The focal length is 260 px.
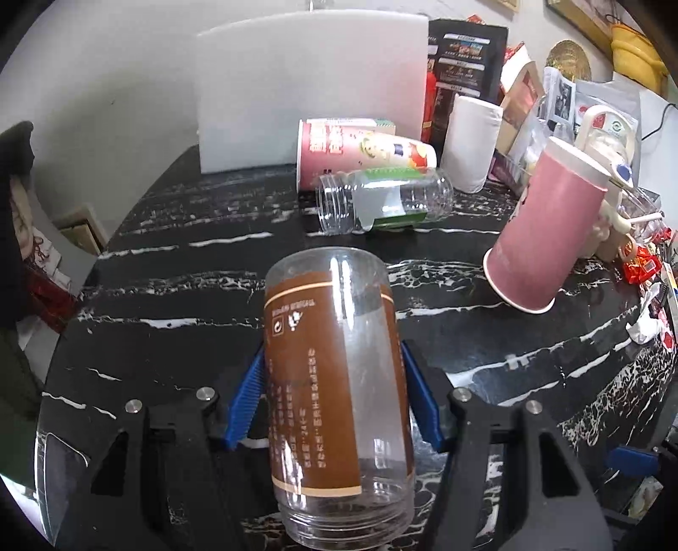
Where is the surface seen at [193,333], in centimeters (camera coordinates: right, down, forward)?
(-10.7, 4.7, 17.2)

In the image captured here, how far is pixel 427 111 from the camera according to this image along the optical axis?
1.103ft

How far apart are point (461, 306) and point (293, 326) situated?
15.6cm

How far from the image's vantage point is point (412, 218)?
23.5 centimetres

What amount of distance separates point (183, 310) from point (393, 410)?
0.181m

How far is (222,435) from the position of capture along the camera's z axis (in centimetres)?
6.0

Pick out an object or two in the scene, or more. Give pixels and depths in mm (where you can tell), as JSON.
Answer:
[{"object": "pink cup", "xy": [547, 229], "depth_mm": 144}, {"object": "black marble table", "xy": [178, 271], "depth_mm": 217}, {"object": "printed paper cup", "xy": [360, 148], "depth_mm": 259}, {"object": "white board", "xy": [309, 89], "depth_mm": 304}, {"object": "brown label", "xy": [335, 382], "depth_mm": 78}, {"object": "clear bottle", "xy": [382, 199]}]

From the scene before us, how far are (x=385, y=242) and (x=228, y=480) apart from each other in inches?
9.12

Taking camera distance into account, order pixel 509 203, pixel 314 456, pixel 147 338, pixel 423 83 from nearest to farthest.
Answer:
pixel 314 456, pixel 147 338, pixel 423 83, pixel 509 203

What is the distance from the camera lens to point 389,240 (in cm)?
24.6

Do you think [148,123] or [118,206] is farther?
[118,206]

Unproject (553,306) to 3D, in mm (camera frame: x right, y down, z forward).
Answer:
(213, 35, 186)

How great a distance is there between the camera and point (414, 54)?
25.9cm

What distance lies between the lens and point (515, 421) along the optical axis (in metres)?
0.061

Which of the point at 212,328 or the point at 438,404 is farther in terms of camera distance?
the point at 212,328

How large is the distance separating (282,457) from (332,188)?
0.636 feet

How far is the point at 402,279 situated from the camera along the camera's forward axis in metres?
0.211

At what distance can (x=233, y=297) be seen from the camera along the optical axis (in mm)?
197
